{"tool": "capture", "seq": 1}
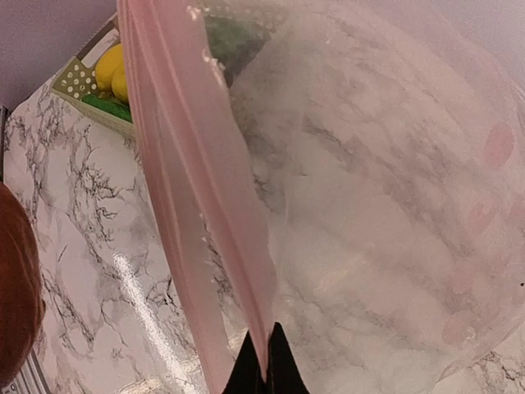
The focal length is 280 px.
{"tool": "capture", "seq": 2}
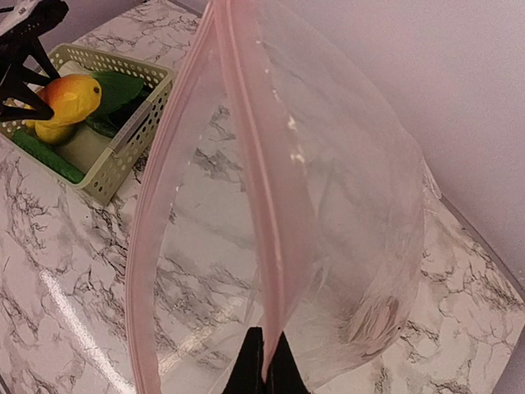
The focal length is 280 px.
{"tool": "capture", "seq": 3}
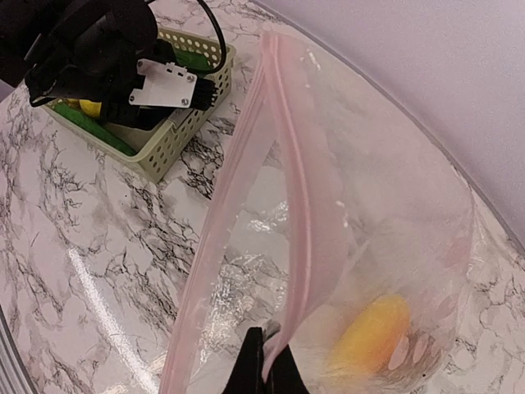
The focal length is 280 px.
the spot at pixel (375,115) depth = 0.40m
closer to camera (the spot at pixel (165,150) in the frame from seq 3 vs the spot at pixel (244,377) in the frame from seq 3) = the spot at pixel (244,377) in the frame from seq 3
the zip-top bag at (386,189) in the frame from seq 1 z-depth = 0.27m
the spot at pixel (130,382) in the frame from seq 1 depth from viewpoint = 0.24m
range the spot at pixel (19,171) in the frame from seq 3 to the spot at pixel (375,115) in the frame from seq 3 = 0.61m
